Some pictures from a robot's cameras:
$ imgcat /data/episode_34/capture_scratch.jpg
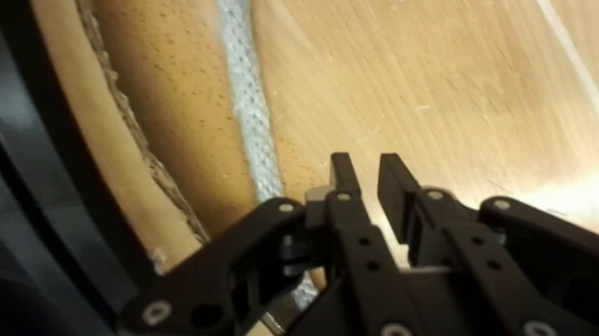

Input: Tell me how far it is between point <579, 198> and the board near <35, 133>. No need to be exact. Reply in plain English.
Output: My estimate is 11 inches.
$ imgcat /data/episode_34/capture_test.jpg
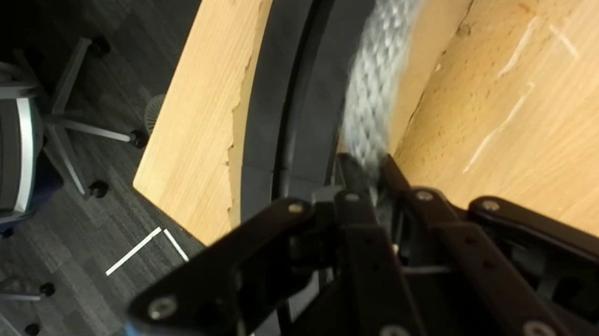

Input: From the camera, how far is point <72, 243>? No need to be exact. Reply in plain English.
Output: About 75 inches.
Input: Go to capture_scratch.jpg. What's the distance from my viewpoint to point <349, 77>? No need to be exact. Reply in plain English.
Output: Roughly 8 inches.
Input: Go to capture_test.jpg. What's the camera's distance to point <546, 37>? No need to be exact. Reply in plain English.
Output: Roughly 10 inches from the viewpoint.
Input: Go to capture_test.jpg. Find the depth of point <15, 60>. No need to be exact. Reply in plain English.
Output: It's 64 inches away.
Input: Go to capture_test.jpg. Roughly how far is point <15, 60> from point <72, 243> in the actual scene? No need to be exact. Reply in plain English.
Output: Roughly 35 inches.
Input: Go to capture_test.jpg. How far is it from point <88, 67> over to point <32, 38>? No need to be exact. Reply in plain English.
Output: Close to 12 inches.
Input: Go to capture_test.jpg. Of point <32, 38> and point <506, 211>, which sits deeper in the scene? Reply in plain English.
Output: It's point <32, 38>.
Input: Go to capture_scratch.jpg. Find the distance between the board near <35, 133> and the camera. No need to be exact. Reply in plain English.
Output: Looks like 7 inches.
